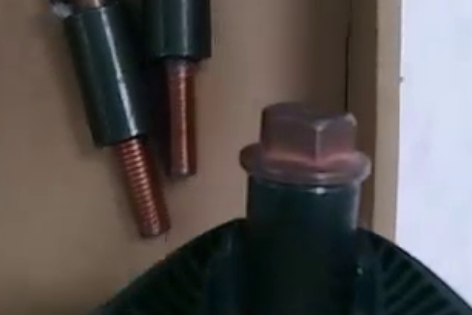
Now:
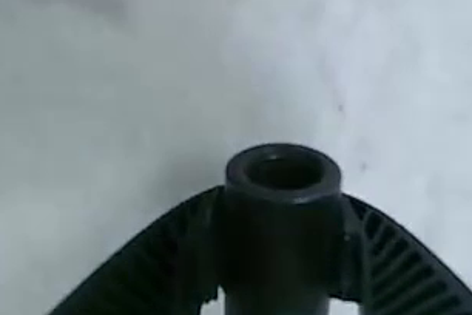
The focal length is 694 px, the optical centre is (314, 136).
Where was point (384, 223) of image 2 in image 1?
on the gripper
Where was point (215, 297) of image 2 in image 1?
on the gripper
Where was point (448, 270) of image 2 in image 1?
on the gripper
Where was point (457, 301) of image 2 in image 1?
on the gripper
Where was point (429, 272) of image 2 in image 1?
on the gripper
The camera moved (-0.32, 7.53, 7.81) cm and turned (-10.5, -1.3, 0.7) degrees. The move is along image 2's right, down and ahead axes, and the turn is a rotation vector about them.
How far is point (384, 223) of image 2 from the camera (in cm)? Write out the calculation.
In image 1: it moves with the camera, so can't triangulate
Estimated depth ≈ 12.2 cm
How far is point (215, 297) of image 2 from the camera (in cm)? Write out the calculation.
In image 1: it moves with the camera, so can't triangulate
Estimated depth ≈ 12.4 cm
